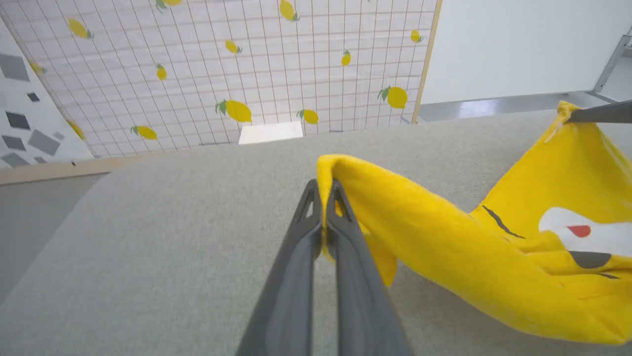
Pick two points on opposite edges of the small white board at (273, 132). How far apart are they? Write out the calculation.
Real size ≈ 22.4 cm
Endpoints: (240, 135), (302, 130)
Size in the image = √((302 - 240)² + (135 - 130)²) = 62 px
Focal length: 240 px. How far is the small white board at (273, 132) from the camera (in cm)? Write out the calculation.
Distance = focal length × real size / size in the image = 240 × 22.4 / 62 = 86.7 cm
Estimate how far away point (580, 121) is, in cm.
27.3
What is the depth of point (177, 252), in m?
0.238
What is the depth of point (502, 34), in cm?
99.9
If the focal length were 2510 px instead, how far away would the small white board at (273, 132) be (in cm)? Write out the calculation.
Distance = focal length × real size / size in the image = 2510 × 22.4 / 62 = 906.8 cm
